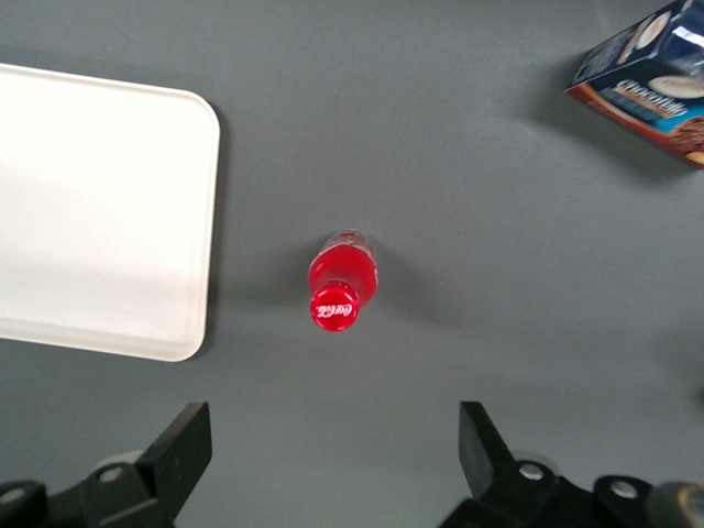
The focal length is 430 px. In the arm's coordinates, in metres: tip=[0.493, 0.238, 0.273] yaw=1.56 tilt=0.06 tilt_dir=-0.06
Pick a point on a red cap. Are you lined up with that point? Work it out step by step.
Red cap: at (334, 309)
Where the gripper would land: (341, 324)
Gap right in the image ≈ -0.003 m
Gap up in the image ≈ 0.010 m
Image right, in the arm's axes = (cos(yaw), sin(yaw)) = (cos(1.56), sin(1.56)) = (0.011, 1.000)
Image up, in the arm's axes = (-sin(yaw), cos(yaw)) = (-1.000, 0.011)
Move = gap right · image right + gap up · image up = -0.003 · (0.011, 1.000) + 0.010 · (-1.000, 0.011) = (-0.010, -0.003) m
Target = tip + move = (0.493, 0.238) + (-0.010, -0.003) = (0.483, 0.235) m
Distance to move = √((-0.010)² + (-0.003)²) = 0.010 m
Lined up (within 0.02 m)? 0.010 < 0.02, so yes
